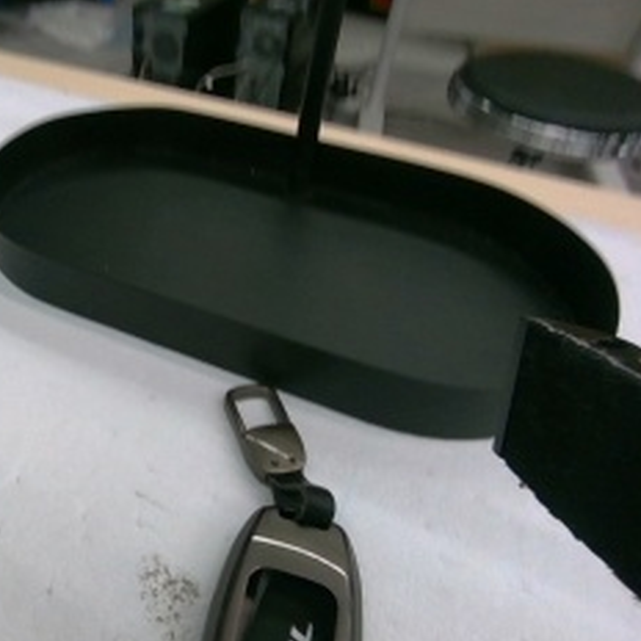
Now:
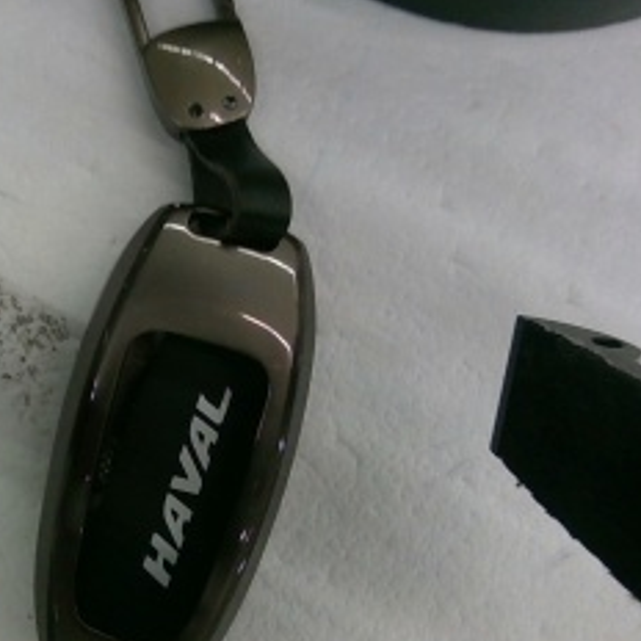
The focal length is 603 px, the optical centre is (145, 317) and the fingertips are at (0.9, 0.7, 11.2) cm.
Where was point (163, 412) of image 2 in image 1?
[269, 640]
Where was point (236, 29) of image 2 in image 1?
[290, 428]
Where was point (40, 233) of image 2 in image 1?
[182, 529]
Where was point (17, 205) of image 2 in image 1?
[169, 514]
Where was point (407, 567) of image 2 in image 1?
out of view
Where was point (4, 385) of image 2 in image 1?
[157, 625]
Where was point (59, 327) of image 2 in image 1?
[194, 588]
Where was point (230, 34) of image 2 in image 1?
[288, 430]
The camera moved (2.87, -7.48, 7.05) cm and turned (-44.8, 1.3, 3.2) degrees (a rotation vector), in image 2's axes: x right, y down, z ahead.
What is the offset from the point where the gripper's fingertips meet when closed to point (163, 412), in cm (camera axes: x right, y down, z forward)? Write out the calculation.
Same point in image 1: (269, 640)
Lens distortion: small
With the camera's turn undone = (269, 640) rotated by (44.8, -1.3, -3.2) degrees = (248, 130)
Disparity in y = 130 − 412 = -282 px
Pixels from centre = 130 − 317 = -187 px
Depth = (focal length × move down − pixels from centre × move ahead) ÷ disparity = (603 × (-7.48) − (-187) × 7.05) ÷ (-282) = (-4510.44 − (-1318.35)) ÷ (-282) = -3192.09 ÷ (-282) = 11.3 cm
Right of the camera = (x − centre x) × depth ÷ focal length = (163 − 145) × 11.3 ÷ 603 = 0.3 cm
Down from the camera = (y − centre y) × depth ÷ focal length = (412 − 317) × 11.3 ÷ 603 = 1.8 cm
From the fingertips = (right, down, depth) − fingertips = (0.3, 1.8, 11.3) − (0.9, 0.7, 11.2) = (-0.6, 1.1, 0.1) cm
Is that point where the fingertips would close? maybe
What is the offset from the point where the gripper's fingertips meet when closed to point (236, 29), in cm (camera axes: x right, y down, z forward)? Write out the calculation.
Same point in image 1: (290, 428)
Lens distortion: small
With the camera's turn undone = (290, 428) rotated by (44.8, -1.3, -3.2) degrees = (293, -105)
Disparity in y = -105 − 29 = -134 px
Pixels from centre = -105 − 317 = -422 px
Depth = (focal length × move down − pixels from centre × move ahead) ÷ disparity = (603 × (-7.48) − (-422) × 7.05) ÷ (-134) = (-4510.44 − (-2975.1)) ÷ (-134) = -1535.34 ÷ (-134) = 11.5 cm
Right of the camera = (x − centre x) × depth ÷ focal length = (236 − 145) × 11.5 ÷ 603 = 1.7 cm
Down from the camera = (y − centre y) × depth ÷ focal length = (29 − 317) × 11.5 ÷ 603 = -5.5 cm
From the fingertips = (right, down, depth) − fingertips = (1.7, -5.5, 11.5) − (0.9, 0.7, 11.2) = (0.8, -6.2, 0.3) cm
Is that point where the fingertips would close? no
